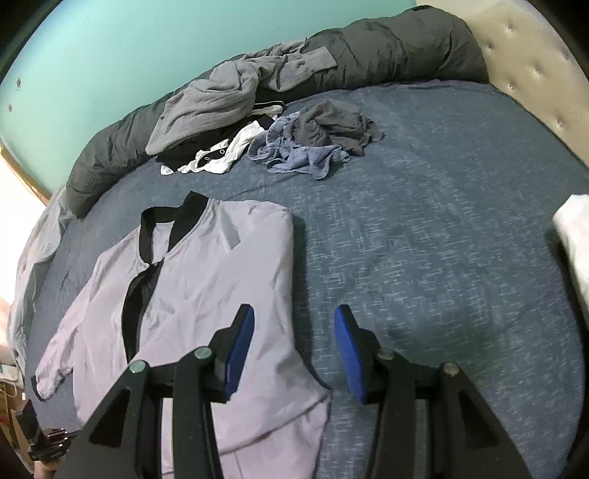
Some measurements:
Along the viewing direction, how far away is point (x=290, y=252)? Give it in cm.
25.3
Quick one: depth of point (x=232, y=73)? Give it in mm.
435
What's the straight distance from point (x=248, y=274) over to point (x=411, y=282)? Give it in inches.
6.9
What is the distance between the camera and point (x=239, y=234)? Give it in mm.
300
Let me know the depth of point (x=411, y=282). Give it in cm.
20.9
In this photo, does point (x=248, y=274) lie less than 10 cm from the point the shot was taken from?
No.
